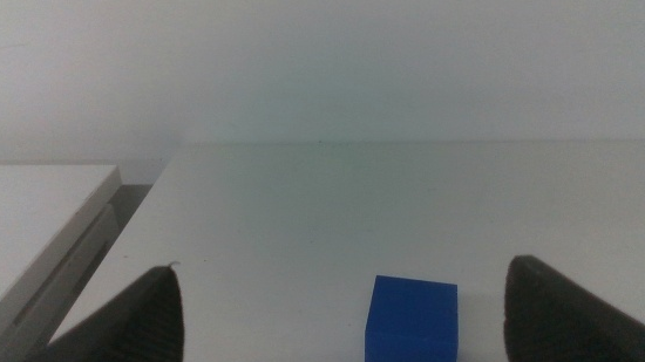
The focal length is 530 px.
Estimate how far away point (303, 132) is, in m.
0.637
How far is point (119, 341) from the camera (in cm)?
8.8
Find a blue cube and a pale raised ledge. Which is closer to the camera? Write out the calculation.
Blue cube: pixel (413, 322), depth ~ 29.5 cm
Pale raised ledge: pixel (21, 223), depth ~ 49.9 cm
Compare the depths: 29.5 < 49.9
Closer to the camera: blue cube
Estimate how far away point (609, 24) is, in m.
0.564
